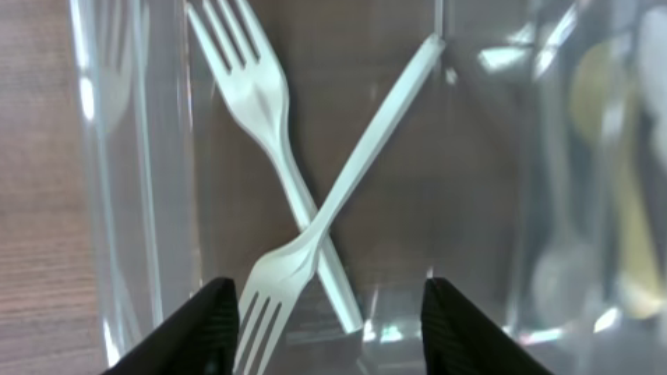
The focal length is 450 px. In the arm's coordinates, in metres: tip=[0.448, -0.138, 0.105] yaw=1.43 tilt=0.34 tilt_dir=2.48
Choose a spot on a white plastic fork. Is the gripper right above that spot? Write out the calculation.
White plastic fork: pixel (251, 81)
Where the gripper would land: (288, 171)
Error right in the picture ~ -0.016 m
Error up in the picture ~ 0.041 m
Picture right, in the arm's axes = (cos(yaw), sin(yaw)) = (cos(1.43), sin(1.43)) = (0.140, 0.990)
Picture up, in the arm's axes = (-sin(yaw), cos(yaw)) = (-0.990, 0.140)
Move = error right * picture right + error up * picture up = -0.016 * (0.140, 0.990) + 0.041 * (-0.990, 0.140) = (-0.043, -0.010) m
Target = tip + move = (0.448, -0.138) + (-0.043, -0.010) = (0.405, -0.148) m
Distance to move = sqrt((-0.043)**2 + (-0.010)**2) = 0.044 m
Lined up (within 0.02 m)? 0.044 >= 0.02, so no
